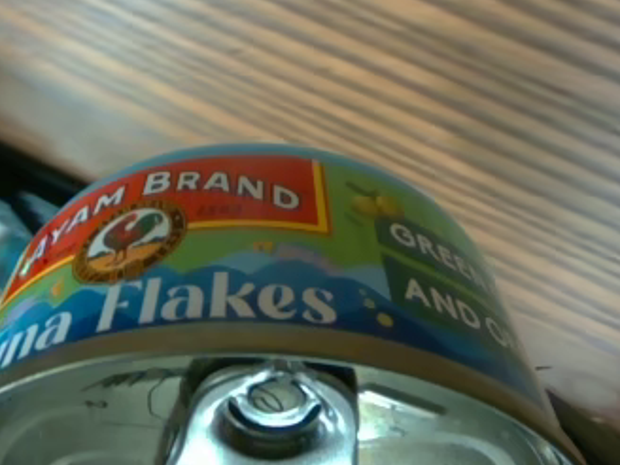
[request] whats the distance to the metal can from the gripper fingers
[reply] 4.6 cm
